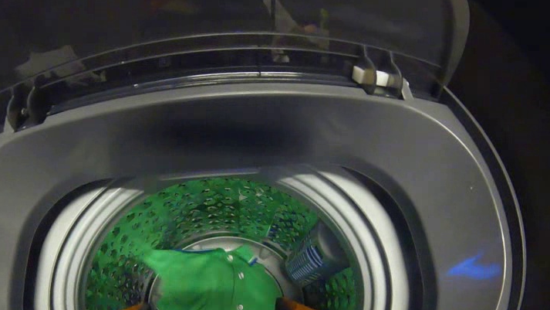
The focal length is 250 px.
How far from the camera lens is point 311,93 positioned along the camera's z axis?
0.12 metres

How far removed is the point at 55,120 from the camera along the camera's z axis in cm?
9.0

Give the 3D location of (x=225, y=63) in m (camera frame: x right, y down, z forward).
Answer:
(-0.023, -0.057, 0.123)

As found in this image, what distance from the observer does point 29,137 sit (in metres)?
0.08

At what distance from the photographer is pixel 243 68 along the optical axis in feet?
0.41

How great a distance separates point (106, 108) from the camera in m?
0.10

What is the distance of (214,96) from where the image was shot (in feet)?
0.36

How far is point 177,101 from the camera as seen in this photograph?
105 mm

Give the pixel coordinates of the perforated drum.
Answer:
(113, 269)

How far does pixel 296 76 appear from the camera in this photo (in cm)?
12.9

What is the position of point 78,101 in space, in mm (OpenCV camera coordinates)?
(-104, -42, 105)
